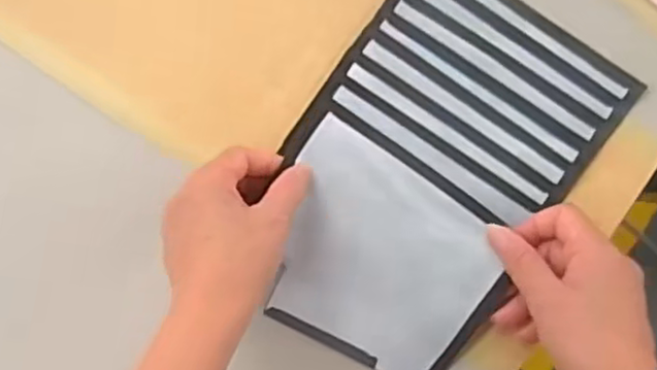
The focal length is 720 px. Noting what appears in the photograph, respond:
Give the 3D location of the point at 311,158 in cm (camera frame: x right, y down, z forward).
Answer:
(-1.1, -1.8, 48.0)

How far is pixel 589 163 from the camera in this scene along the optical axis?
1.528 feet

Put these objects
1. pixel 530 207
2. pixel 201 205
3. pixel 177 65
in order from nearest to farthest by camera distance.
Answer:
pixel 201 205 < pixel 530 207 < pixel 177 65

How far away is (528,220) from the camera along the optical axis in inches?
18.00

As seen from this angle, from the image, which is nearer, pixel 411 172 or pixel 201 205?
pixel 201 205

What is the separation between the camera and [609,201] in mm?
459

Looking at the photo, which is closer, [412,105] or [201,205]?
[201,205]

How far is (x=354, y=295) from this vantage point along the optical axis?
48.2cm

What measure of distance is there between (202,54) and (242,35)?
0.104 feet

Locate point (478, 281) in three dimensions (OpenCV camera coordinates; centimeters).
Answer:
(9.8, 6.3, 46.4)

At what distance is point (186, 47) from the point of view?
51.1cm

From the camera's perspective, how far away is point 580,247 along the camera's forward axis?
0.42 m

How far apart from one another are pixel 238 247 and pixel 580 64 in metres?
0.26

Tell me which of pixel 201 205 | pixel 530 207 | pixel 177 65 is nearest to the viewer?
pixel 201 205

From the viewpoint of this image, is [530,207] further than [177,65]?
No

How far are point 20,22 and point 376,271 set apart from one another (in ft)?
0.98

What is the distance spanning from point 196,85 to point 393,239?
0.18 meters

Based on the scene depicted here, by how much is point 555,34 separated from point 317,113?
0.17 m

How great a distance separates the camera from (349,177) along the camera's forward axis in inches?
18.86

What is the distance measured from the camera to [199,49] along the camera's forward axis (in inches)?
20.10

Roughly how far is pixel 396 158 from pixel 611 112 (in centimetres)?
14.5

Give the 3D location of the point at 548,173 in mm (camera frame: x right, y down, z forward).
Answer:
(145, -7, 465)

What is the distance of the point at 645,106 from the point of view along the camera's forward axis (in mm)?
458
